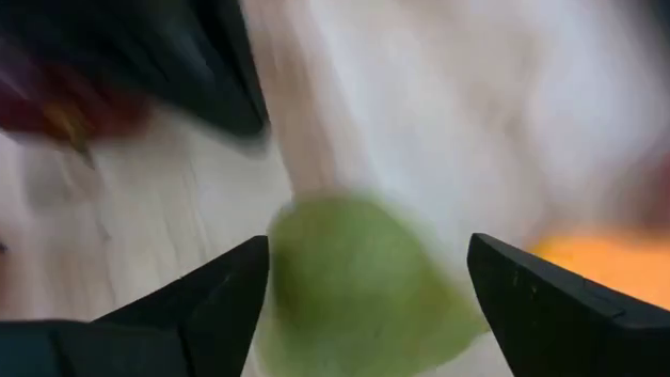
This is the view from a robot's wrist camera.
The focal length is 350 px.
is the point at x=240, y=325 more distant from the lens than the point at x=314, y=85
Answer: No
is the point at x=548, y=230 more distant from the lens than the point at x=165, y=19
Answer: Yes
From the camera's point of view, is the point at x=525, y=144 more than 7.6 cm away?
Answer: Yes
